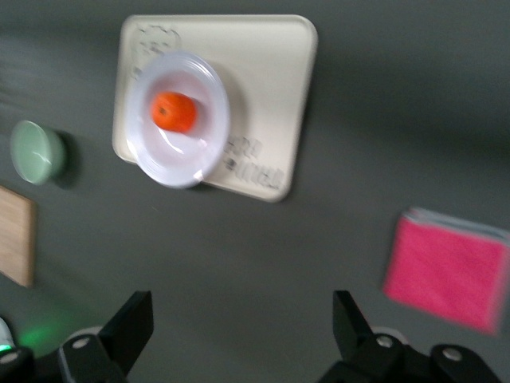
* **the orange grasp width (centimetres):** 6.9
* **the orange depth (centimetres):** 47.6
